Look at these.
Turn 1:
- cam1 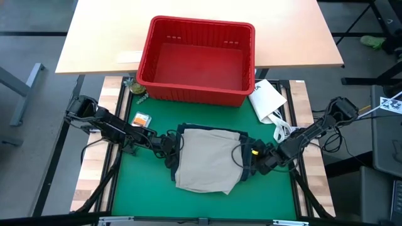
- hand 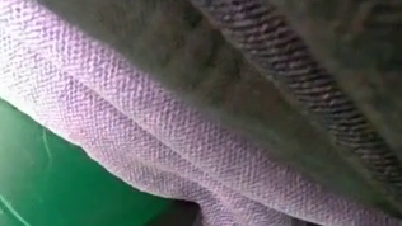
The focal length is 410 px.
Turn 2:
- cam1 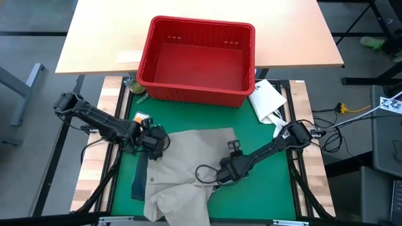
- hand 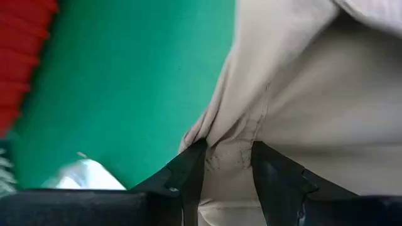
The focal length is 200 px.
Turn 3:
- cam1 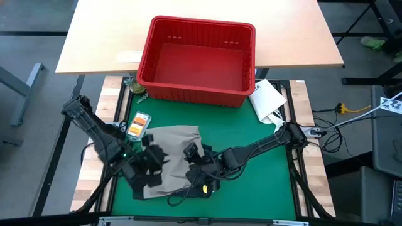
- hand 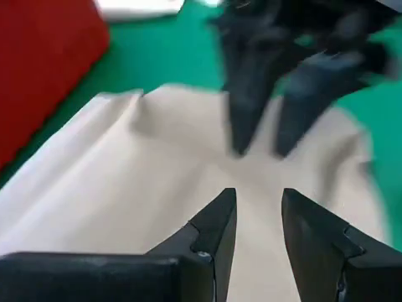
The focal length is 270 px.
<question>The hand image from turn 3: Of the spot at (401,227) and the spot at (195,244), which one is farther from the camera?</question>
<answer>spot at (401,227)</answer>
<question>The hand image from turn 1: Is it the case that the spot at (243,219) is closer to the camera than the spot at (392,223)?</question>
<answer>No</answer>
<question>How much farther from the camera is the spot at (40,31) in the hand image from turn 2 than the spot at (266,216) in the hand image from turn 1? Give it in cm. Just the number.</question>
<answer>13.1</answer>
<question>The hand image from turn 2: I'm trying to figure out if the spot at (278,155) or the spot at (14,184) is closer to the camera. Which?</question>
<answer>spot at (278,155)</answer>
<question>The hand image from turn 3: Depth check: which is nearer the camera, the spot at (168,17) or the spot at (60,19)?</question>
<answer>spot at (60,19)</answer>
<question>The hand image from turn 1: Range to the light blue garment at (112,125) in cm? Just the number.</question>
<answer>8.8</answer>
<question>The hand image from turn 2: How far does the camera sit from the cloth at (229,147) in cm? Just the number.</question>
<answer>9.9</answer>
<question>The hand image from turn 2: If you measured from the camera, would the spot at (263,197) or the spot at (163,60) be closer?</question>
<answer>spot at (263,197)</answer>
